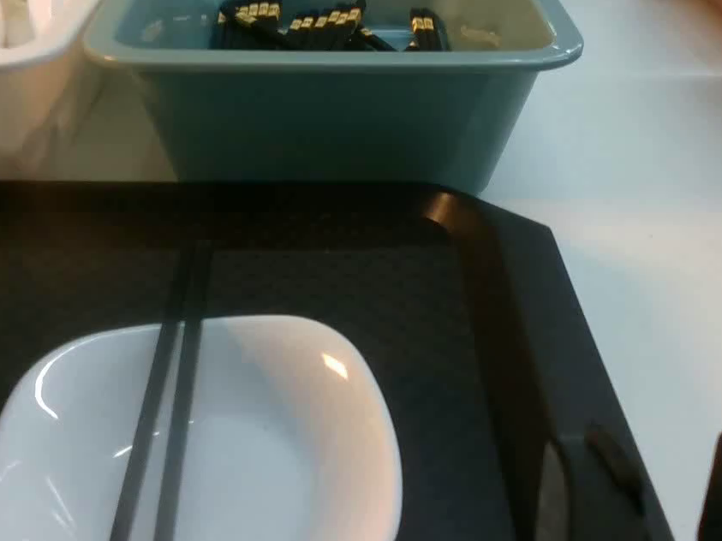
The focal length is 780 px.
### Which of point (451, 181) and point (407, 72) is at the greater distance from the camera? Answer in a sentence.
That's point (451, 181).

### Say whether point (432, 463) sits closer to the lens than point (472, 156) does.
Yes.

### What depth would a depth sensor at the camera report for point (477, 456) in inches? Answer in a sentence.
The camera is 10.9 in from point (477, 456).

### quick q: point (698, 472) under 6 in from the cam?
No.

